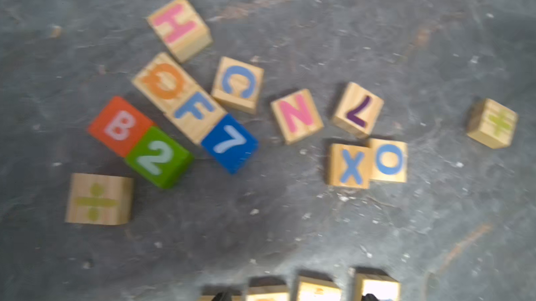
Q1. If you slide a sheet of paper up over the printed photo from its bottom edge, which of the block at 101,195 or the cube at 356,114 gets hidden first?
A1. the block

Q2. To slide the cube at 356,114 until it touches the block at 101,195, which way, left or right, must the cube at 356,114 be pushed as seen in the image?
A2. left

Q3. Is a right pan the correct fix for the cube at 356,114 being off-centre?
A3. yes

